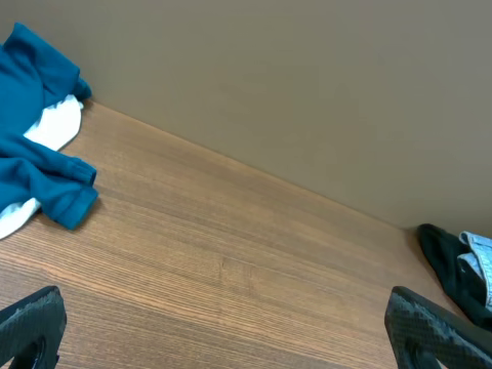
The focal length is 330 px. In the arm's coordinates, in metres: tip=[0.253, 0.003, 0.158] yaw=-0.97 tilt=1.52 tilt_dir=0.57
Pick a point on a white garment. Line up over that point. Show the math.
White garment: pixel (53, 131)
Where the gripper would land: below the picture
Gap right in the picture ~ -0.171 m
Gap up in the picture ~ 0.341 m
Picture right, in the arm's axes = (cos(yaw), sin(yaw)) = (cos(-0.97), sin(-0.97)) = (0.565, -0.825)
Picture up, in the arm's axes = (-sin(yaw), cos(yaw)) = (0.825, 0.565)
Move = gap right * picture right + gap up * picture up = -0.171 * (0.565, -0.825) + 0.341 * (0.825, 0.565) = (0.185, 0.334) m
Target = tip + move = (0.253, 0.003) + (0.185, 0.334) = (0.438, 0.337) m
Length of the move = sqrt(0.185**2 + 0.334**2) = 0.382 m
Lined up to begin with (within 0.02 m)? 0.382 >= 0.02, so no
